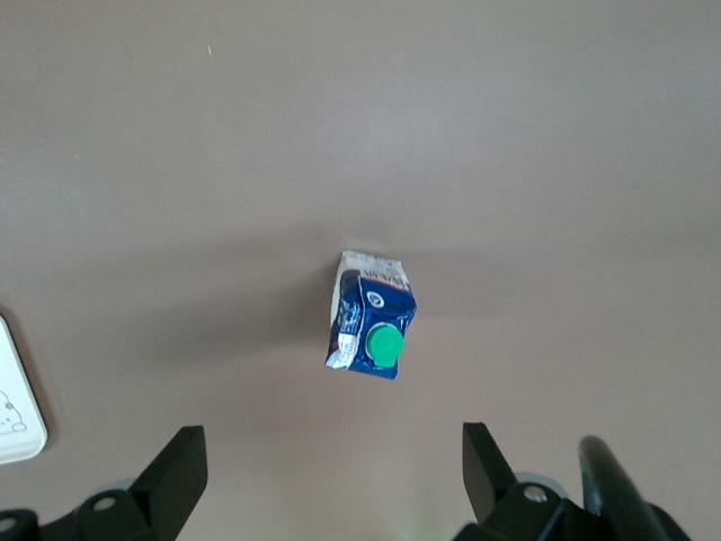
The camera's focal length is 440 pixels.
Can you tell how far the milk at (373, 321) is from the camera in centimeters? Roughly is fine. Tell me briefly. Looking through the camera, the milk at (373, 321) is about 38 centimeters away.
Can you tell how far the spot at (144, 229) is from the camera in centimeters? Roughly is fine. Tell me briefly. Looking through the camera, the spot at (144, 229) is about 54 centimeters away.
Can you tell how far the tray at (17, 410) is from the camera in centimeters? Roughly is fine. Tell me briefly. Looking through the camera, the tray at (17, 410) is about 58 centimeters away.
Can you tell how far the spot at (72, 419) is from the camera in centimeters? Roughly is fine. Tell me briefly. Looking through the camera, the spot at (72, 419) is about 59 centimeters away.
